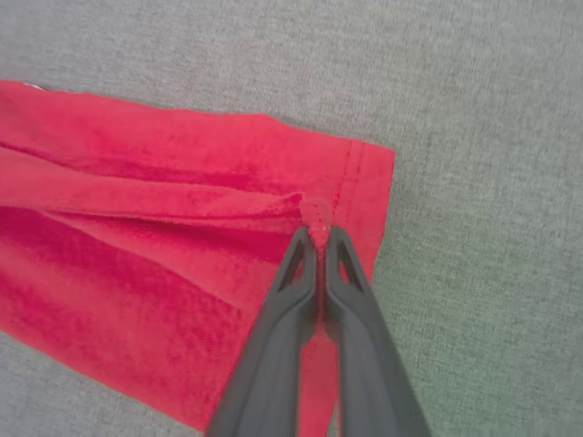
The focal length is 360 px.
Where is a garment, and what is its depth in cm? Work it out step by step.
Position in the image: (88, 215)
Opposite edges: (78, 370), (123, 101)
Size in pixels = sqrt((123 - 78)^2 + (370 - 101)^2) = 273 px
True size: about 11.7 cm
Depth = focal length * true size / size in pixels = 360 * 11.7 / 273 = 15.4 cm
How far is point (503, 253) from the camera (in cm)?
14.2
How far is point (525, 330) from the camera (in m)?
0.136
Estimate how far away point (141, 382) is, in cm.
14.3
